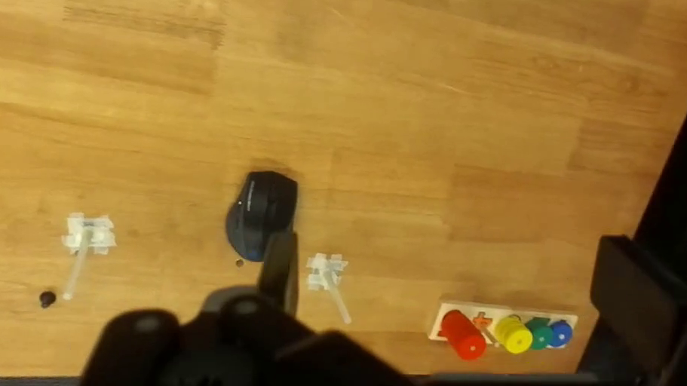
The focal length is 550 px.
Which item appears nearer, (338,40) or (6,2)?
(6,2)

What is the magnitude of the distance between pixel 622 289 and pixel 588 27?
54.6cm

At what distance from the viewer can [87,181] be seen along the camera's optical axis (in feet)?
1.74

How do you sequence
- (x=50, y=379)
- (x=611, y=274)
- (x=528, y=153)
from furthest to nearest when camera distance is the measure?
(x=50, y=379) > (x=528, y=153) > (x=611, y=274)

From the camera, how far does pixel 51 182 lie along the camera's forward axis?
1.711 feet

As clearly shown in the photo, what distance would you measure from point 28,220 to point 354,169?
0.33m

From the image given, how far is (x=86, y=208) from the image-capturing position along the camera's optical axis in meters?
0.54

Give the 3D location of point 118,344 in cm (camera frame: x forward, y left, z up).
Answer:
(10.1, 4.1, -2.8)

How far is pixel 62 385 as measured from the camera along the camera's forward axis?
1.49 meters

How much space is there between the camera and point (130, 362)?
3.78 inches

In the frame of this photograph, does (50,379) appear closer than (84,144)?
No

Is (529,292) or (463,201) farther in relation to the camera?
(529,292)

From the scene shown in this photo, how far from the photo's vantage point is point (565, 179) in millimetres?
682

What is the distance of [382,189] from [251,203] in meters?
0.15

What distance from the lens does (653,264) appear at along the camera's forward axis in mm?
136

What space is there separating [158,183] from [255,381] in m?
0.47

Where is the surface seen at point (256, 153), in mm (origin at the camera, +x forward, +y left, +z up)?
(564, 89, 41)

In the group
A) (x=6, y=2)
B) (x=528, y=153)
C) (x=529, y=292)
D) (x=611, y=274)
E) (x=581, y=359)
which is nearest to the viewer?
(x=611, y=274)

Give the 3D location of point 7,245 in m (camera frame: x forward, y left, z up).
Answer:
(0.533, 0.324, -0.051)

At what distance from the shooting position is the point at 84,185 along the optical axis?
0.53 meters

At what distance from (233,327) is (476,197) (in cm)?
57.7

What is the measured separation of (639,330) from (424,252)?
53.0 cm

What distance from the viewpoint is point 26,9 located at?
0.46m
